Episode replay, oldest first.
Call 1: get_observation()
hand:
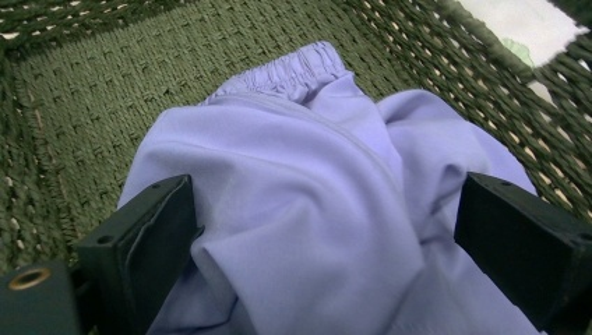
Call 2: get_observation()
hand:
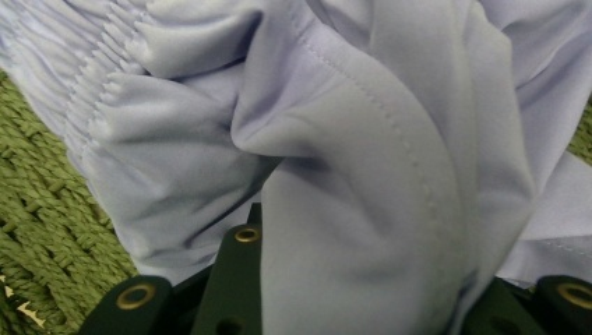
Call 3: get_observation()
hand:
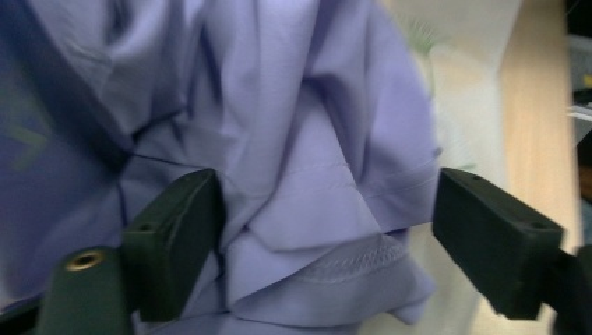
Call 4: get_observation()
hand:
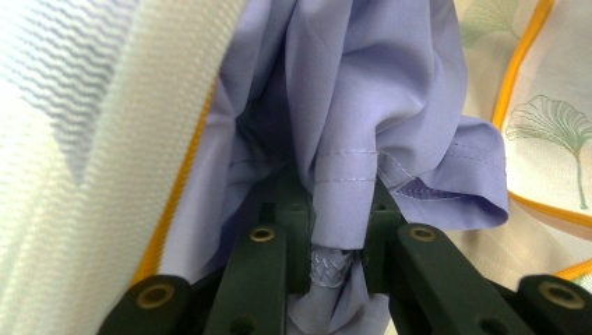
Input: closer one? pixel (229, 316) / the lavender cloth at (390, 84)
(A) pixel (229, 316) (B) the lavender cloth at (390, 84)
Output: (A) pixel (229, 316)
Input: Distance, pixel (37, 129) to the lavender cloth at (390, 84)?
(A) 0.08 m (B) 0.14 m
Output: (A) 0.08 m
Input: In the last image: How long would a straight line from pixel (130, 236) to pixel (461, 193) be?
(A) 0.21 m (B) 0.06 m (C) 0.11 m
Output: (C) 0.11 m
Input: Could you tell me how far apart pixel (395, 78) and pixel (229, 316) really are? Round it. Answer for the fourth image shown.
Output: 0.07 m
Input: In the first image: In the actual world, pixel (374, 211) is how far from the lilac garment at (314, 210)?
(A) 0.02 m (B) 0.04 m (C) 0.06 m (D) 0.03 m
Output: (A) 0.02 m
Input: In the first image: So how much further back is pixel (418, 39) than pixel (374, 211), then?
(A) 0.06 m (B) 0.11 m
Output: (B) 0.11 m
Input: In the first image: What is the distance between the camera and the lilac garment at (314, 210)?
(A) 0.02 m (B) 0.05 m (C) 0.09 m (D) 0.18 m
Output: (C) 0.09 m
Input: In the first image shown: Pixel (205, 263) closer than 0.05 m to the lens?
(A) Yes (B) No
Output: (B) No
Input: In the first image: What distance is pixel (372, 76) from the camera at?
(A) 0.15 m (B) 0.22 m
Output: (B) 0.22 m
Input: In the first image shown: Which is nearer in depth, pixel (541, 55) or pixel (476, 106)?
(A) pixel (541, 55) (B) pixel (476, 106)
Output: (B) pixel (476, 106)
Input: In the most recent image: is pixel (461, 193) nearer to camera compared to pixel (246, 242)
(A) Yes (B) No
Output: (B) No
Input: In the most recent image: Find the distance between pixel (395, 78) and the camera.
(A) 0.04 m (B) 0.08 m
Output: (B) 0.08 m
